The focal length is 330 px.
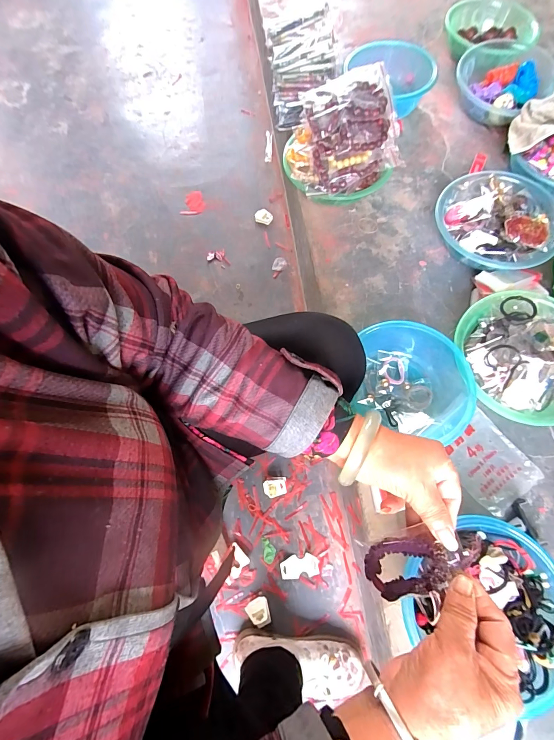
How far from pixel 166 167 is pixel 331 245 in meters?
0.741

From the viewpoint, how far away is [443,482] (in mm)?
287

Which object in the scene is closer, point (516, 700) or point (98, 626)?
point (98, 626)

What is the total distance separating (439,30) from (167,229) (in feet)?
3.090

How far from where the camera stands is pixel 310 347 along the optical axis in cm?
35.7

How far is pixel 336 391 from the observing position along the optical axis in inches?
12.07

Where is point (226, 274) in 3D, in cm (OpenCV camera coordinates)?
(-14.1, -26.6, 93.9)

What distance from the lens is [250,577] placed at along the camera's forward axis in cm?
68.0

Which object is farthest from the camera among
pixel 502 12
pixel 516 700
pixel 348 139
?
pixel 502 12

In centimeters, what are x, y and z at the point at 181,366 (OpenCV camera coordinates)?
(-8.6, -0.3, 30.4)

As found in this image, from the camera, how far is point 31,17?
152.8 cm

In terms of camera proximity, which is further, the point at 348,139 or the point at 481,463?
the point at 348,139

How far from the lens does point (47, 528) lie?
0.523 feet

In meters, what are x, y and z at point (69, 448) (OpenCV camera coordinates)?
(-0.109, 0.041, 0.176)

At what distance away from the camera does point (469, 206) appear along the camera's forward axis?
66.6 centimetres

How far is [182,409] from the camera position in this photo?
1.020 ft

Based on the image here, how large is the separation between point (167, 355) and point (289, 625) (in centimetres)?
63.9

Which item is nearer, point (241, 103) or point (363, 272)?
point (363, 272)

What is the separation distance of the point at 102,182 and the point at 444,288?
3.511 ft

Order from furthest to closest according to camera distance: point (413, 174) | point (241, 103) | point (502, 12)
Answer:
point (241, 103)
point (502, 12)
point (413, 174)

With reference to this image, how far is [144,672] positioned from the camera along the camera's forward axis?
0.637 ft

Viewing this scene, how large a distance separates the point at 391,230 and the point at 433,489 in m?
0.632

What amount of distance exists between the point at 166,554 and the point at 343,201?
28.23 inches
